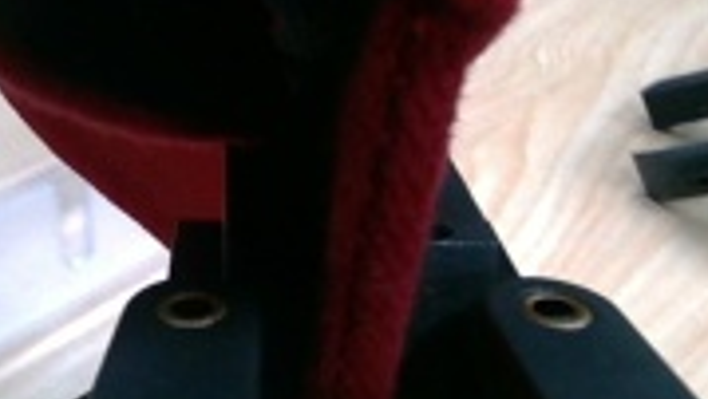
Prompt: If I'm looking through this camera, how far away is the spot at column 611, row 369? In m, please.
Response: 0.071 m

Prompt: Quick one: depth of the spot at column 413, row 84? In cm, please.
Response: 6.5 cm

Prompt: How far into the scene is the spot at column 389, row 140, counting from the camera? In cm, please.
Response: 6.8 cm

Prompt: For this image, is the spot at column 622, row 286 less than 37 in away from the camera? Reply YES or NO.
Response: YES

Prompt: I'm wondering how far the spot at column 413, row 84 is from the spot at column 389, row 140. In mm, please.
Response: 5 mm

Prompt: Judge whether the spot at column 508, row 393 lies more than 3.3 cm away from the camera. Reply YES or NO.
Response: YES

